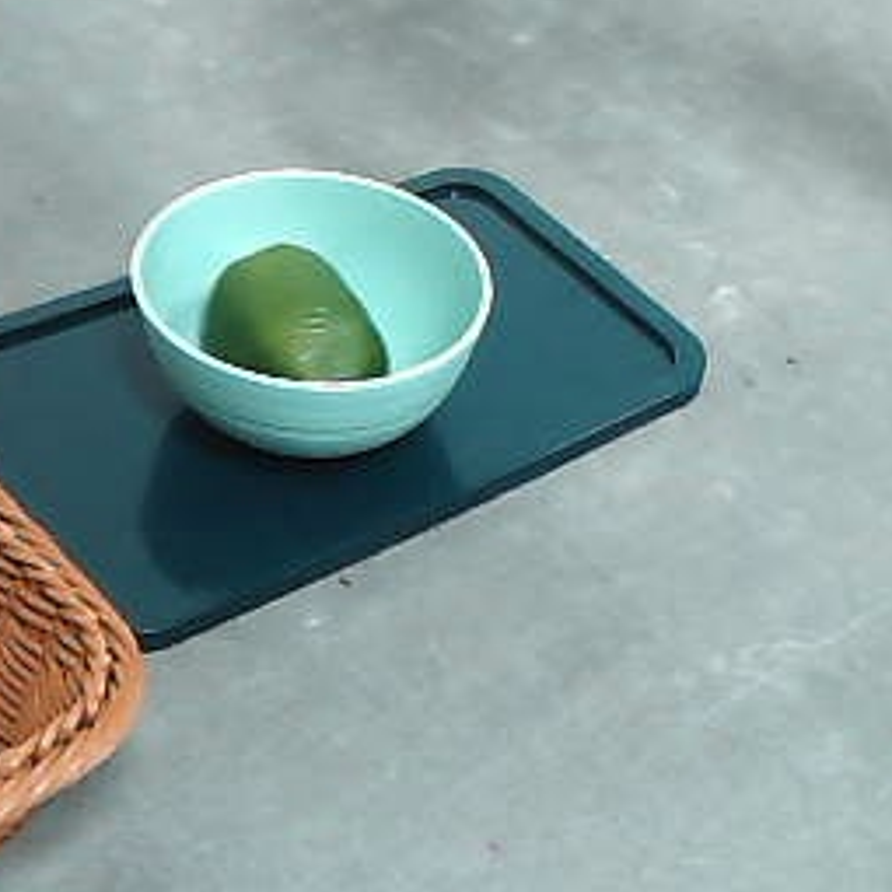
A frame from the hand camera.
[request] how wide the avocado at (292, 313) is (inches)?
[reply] about 2.1 in
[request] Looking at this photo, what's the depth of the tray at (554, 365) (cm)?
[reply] about 60.4 cm
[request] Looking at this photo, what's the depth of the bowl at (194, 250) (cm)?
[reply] about 55.3 cm
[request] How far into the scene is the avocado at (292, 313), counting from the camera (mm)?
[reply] about 528 mm
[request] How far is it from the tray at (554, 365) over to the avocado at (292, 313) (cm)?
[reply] about 11.9 cm
